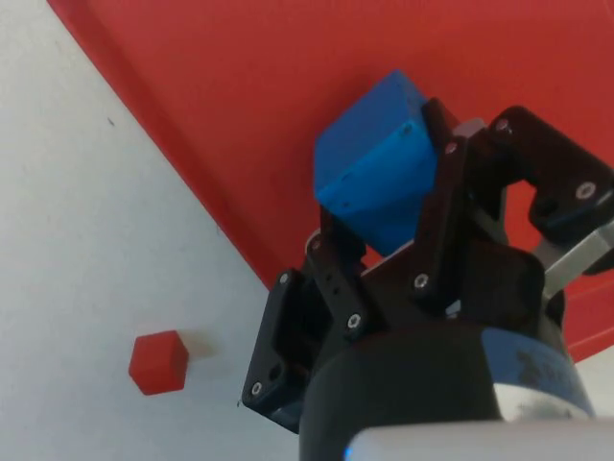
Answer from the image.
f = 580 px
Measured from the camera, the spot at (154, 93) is 11.4 in away.
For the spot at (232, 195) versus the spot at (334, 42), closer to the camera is the spot at (334, 42).
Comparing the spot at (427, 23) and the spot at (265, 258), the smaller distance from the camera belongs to the spot at (427, 23).
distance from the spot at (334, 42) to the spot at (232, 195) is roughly 4.0 in
